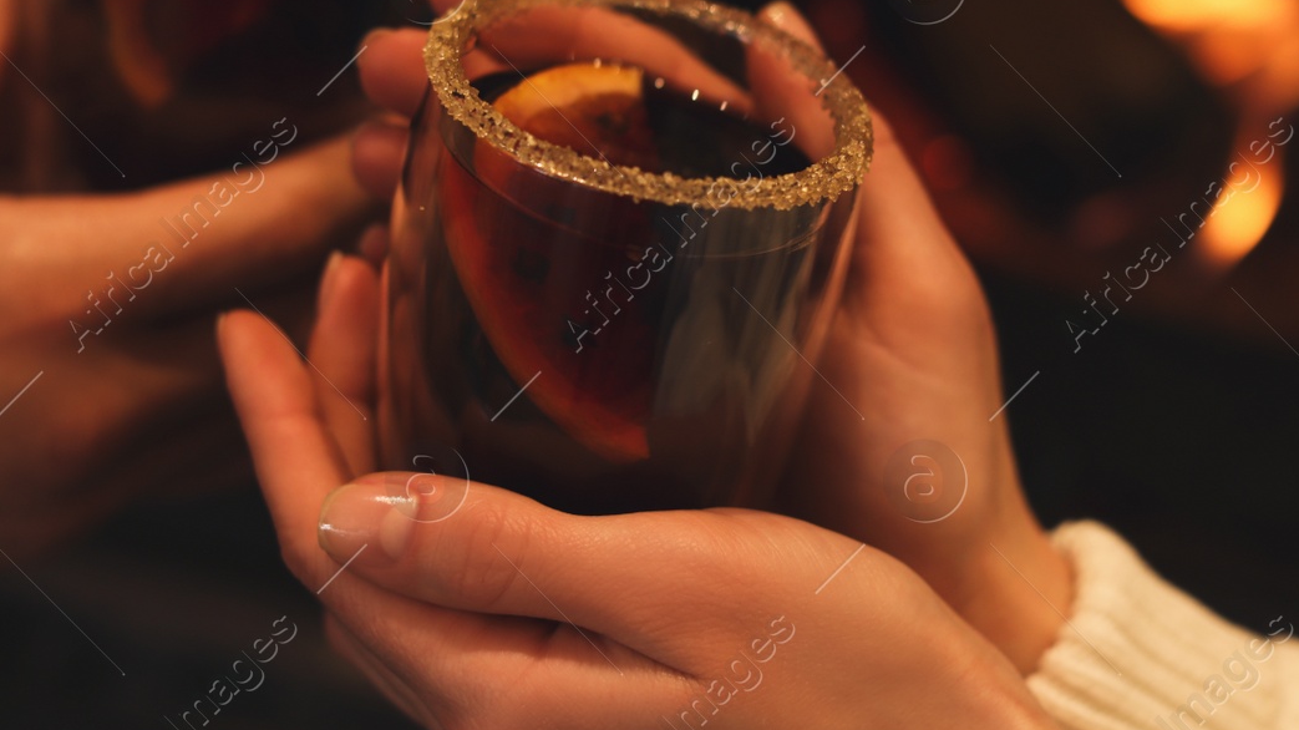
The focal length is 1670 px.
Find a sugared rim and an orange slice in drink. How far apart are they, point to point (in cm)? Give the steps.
Sugared rim: pixel (637, 178), depth ≈ 27.5 cm
Orange slice in drink: pixel (562, 254), depth ≈ 28.0 cm
Gap across the image ≈ 1.8 cm
Depth gap = 28.0 - 27.5 = 0.5 cm
Distance = √(gap across the image² + depth gap²) = √(1.8² + 0.5²) = 1.9 cm
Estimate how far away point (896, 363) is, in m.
0.375
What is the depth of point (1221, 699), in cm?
39.7
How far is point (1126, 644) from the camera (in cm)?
39.8
